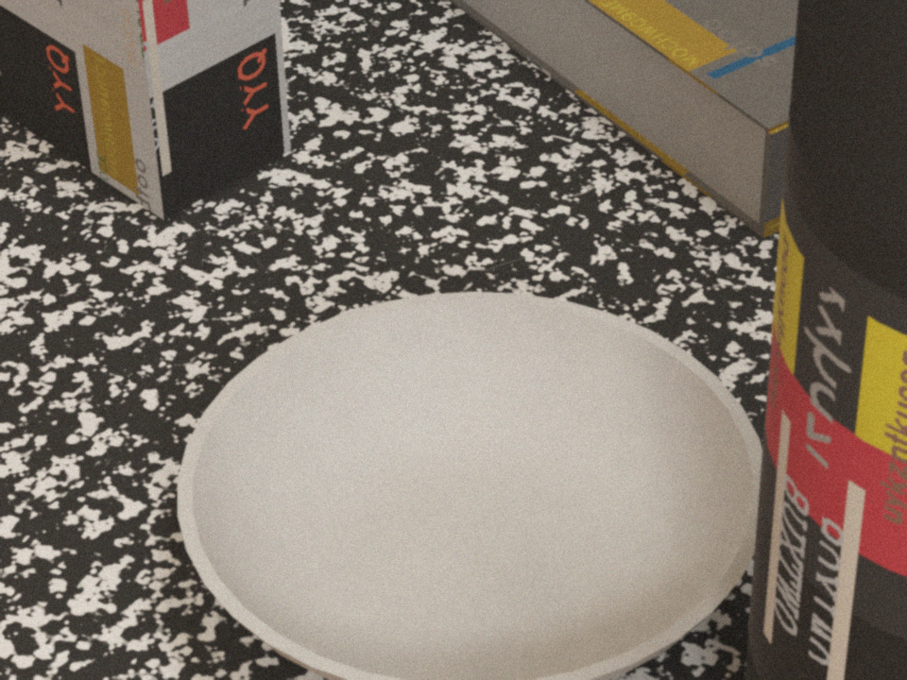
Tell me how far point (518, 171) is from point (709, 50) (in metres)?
0.06

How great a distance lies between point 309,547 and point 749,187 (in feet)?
0.50

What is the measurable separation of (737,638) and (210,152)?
18.8 centimetres

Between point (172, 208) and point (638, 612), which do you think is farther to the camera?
point (172, 208)

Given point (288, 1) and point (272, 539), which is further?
point (288, 1)

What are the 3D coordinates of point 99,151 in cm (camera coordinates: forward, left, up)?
(61.1, 8.6, 4.6)

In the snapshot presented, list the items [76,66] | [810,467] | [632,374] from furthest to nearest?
1. [76,66]
2. [632,374]
3. [810,467]

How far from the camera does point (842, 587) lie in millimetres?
395

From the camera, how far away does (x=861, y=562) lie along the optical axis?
15.30 inches

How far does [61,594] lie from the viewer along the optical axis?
1.671 feet

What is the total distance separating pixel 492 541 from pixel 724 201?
131 millimetres

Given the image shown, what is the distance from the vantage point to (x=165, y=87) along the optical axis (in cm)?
58.3

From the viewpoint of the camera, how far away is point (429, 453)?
1.748 ft

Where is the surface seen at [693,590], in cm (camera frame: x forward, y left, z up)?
(48.6, -4.6, -4.8)

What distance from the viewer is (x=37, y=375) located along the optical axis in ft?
1.84

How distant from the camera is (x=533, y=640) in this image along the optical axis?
491 mm

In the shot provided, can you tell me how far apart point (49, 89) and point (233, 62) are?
0.05 m

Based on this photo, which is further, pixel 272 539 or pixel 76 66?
pixel 76 66

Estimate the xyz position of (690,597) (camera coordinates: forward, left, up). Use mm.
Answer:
(485, -45, -49)

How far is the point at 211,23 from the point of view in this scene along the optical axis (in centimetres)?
58.4

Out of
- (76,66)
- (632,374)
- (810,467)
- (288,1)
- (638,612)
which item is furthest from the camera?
(288,1)

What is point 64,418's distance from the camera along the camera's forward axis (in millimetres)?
550

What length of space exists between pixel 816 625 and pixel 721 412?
11.0 centimetres
